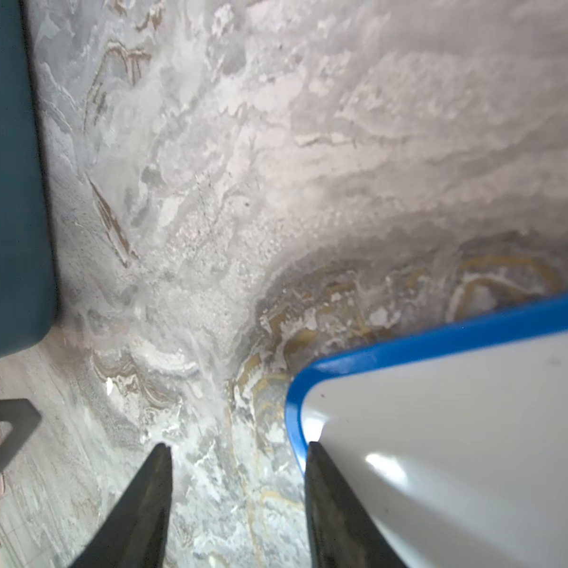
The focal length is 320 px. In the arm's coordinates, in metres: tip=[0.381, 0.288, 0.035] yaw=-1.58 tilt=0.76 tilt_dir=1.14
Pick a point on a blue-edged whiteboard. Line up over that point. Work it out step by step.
Blue-edged whiteboard: pixel (517, 418)
Where the gripper would land: (282, 427)
Gap right in the image ~ 0.060 m
Gap up in the image ~ 0.028 m
Image right, in the arm's axes = (cos(yaw), sin(yaw)) = (cos(-1.58), sin(-1.58)) = (-0.009, -1.000)
Image up, in the arm's axes = (-sin(yaw), cos(yaw)) = (1.000, -0.009)
Move = gap right * image right + gap up * image up = 0.060 * (-0.009, -1.000) + 0.028 * (1.000, -0.009) = (0.027, -0.060) m
Goal = tip + move = (0.381, 0.288) + (0.027, -0.060) = (0.408, 0.228) m
Length of the move = sqrt(0.027**2 + (-0.060)**2) = 0.066 m
Lined up before moving (within 0.02 m)? 0.066 >= 0.02, so no
